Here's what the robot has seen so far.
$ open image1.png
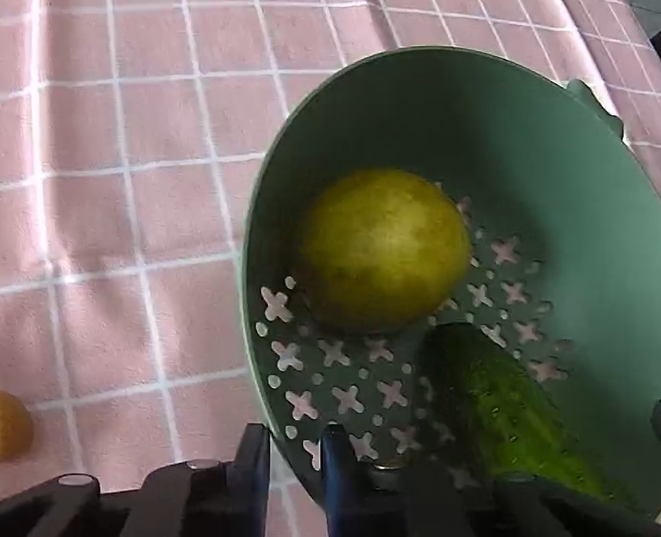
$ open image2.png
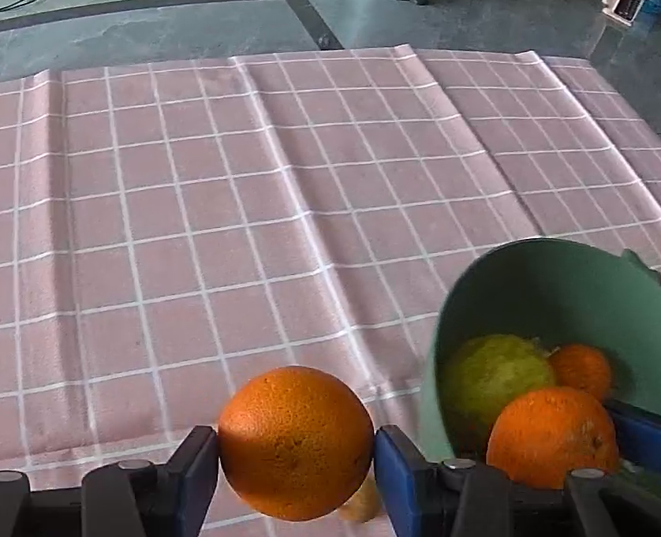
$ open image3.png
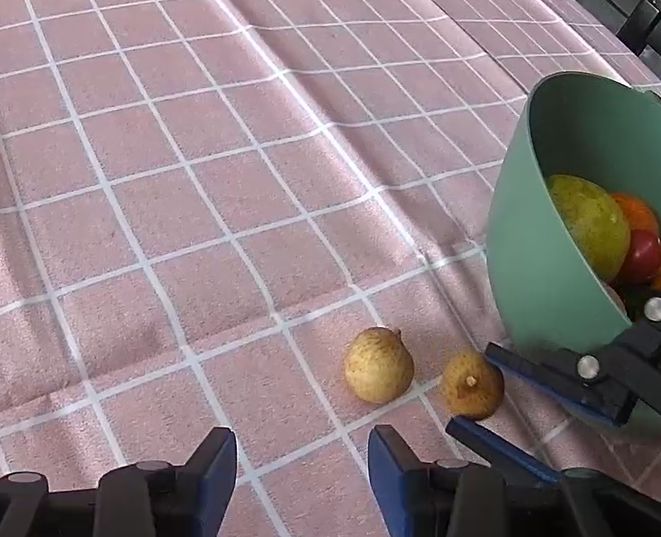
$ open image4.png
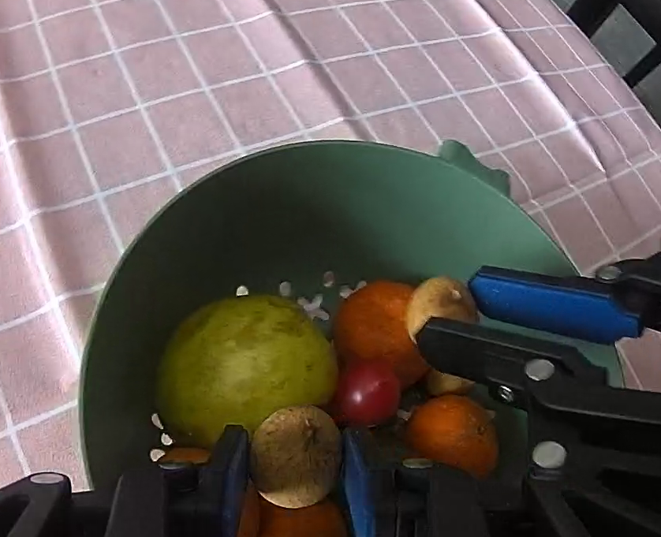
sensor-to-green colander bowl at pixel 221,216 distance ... 20.9 cm
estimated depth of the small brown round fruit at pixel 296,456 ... 14.1 cm
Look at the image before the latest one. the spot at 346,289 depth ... 25.0 cm
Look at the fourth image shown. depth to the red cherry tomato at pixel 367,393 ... 21.4 cm
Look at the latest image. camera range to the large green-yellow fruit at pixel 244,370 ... 19.2 cm
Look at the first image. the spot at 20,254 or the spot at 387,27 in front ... The spot at 20,254
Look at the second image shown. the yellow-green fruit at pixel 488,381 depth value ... 28.8 cm
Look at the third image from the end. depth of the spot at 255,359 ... 33.1 cm
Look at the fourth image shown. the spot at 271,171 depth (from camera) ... 21.2 cm
